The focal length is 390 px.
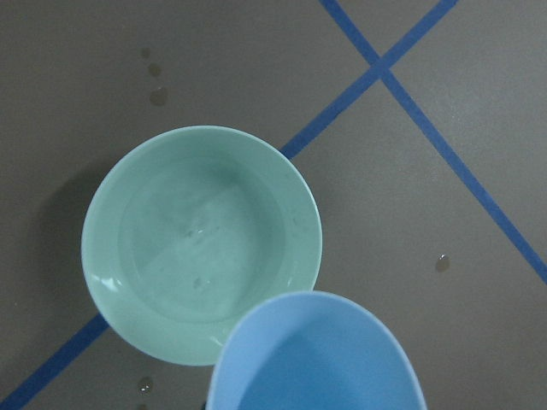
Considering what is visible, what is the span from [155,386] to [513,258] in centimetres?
26.6

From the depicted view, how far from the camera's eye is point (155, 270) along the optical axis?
0.230m

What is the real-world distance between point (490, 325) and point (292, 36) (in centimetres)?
24.9

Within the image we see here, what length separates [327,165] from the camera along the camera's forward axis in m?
0.263

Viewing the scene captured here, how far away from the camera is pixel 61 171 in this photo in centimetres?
22.5

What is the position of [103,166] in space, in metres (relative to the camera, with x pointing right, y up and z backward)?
(-0.099, 0.021, -0.231)

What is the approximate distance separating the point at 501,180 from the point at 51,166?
30.5 cm

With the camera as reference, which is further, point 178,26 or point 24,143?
point 178,26

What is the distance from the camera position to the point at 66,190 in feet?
0.740

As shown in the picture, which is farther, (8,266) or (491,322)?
(491,322)

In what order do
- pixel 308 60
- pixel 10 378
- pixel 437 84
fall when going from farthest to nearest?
pixel 437 84, pixel 308 60, pixel 10 378

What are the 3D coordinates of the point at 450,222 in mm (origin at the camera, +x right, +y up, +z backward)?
(127, -14, -283)

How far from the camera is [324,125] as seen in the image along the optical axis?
263 mm

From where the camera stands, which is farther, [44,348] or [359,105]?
[359,105]

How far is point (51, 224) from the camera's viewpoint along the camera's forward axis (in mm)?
223

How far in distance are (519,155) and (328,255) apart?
0.560ft

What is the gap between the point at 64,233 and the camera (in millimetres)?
225

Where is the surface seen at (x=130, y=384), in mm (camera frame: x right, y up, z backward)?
(-84, -106, -230)

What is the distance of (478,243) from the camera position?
0.945 feet

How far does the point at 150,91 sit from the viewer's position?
9.36 inches

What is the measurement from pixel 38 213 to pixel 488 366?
317mm

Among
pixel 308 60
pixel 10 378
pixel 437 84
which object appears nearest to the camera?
pixel 10 378

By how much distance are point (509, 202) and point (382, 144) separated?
112mm
